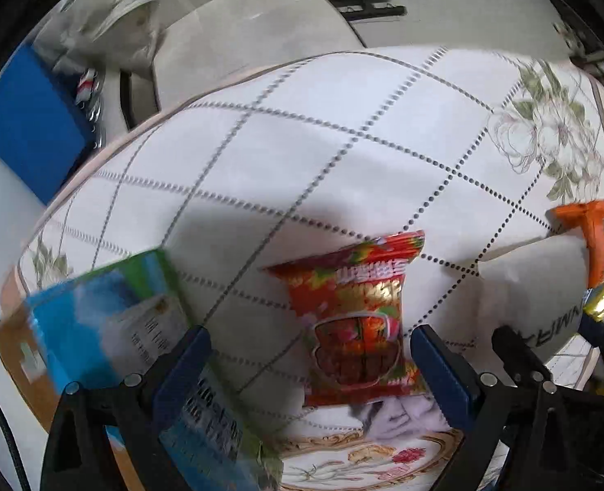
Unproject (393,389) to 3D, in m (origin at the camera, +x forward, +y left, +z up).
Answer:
(0.133, -0.058, -0.092)

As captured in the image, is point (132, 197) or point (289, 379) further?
point (289, 379)

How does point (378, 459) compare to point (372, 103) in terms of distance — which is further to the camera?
point (378, 459)

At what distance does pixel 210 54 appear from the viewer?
398mm

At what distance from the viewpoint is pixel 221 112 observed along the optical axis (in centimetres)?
13.8

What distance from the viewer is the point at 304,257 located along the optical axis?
15.2 cm

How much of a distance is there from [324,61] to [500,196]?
15.1 cm

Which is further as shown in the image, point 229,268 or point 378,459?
point 378,459

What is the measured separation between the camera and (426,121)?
0.130 metres

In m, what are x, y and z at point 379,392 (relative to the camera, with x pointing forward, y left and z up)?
(0.134, -0.049, -0.093)

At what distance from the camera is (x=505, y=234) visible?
0.141 meters

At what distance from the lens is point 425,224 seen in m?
0.145

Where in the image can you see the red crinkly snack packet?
(357, 320)

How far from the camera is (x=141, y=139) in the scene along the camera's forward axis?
0.145 m

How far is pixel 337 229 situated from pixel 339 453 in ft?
0.808

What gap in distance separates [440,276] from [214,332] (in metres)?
0.169

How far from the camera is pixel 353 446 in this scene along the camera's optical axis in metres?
0.199

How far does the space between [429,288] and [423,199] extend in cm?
6.1
